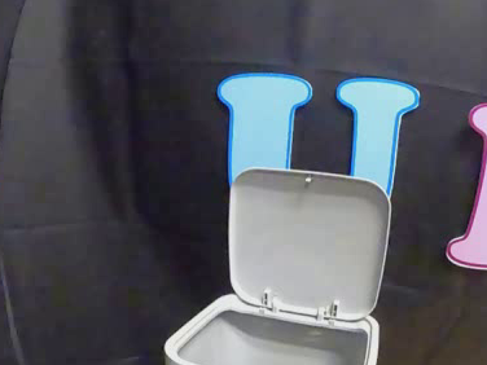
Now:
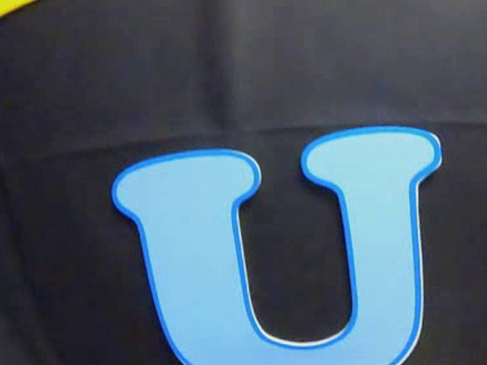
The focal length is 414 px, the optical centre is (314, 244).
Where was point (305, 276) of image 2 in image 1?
[325, 158]
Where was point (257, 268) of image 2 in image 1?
[297, 148]
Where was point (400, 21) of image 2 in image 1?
[414, 20]
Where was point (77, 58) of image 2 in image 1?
[203, 2]
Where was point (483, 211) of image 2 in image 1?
[441, 140]
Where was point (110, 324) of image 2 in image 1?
[188, 176]
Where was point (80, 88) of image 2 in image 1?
[203, 23]
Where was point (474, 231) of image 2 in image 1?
[430, 149]
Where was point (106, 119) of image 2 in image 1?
[220, 46]
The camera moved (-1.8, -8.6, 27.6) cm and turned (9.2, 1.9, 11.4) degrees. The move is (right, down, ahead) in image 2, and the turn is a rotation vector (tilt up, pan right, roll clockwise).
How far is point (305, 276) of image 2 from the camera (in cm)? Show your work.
Match in image 1: (325, 158)
Lens distortion: too large to triangulate
Depth ≈ 40.7 cm
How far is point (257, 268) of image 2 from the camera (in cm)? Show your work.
Match in image 1: (297, 148)
Lens distortion: too large to triangulate
Depth ≈ 41.2 cm
